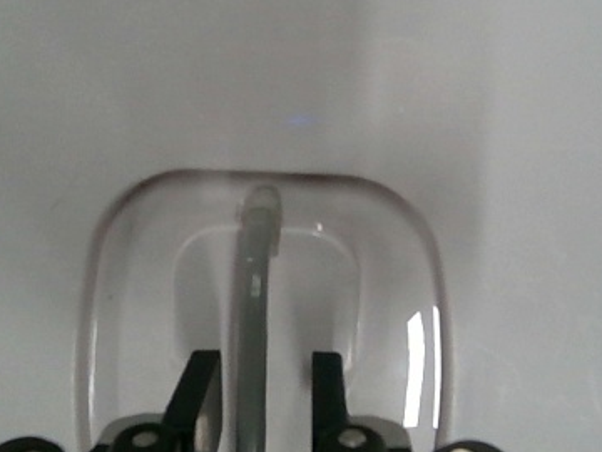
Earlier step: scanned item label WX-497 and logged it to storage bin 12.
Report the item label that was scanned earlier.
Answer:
The item label scanned earlier was WX-497.
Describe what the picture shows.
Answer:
A black two-fingered gripper is positioned over a shiny, rounded-square clear or pale dish with a grey handle-like bar across it, on a plain light surface.
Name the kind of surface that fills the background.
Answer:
A plain light grey or white surface.
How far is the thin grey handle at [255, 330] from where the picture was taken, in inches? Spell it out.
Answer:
six inches
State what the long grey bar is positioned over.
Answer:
The long grey bar is over the shiny rounded-square dish.
